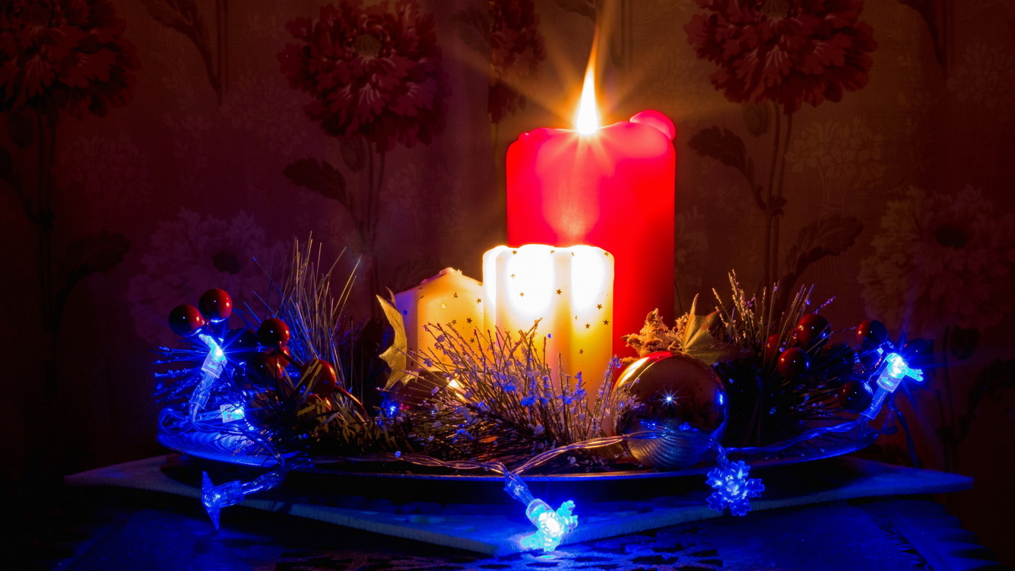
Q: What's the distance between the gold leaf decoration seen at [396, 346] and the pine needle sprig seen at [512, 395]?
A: 63mm
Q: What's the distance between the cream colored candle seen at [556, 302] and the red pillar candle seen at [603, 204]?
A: 57mm
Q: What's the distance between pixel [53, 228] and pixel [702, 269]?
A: 382mm
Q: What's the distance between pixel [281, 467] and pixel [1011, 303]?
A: 405mm
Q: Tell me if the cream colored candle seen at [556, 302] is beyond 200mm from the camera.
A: Yep
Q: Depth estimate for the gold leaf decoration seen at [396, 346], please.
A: 381mm
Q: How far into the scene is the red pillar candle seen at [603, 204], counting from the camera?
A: 400mm
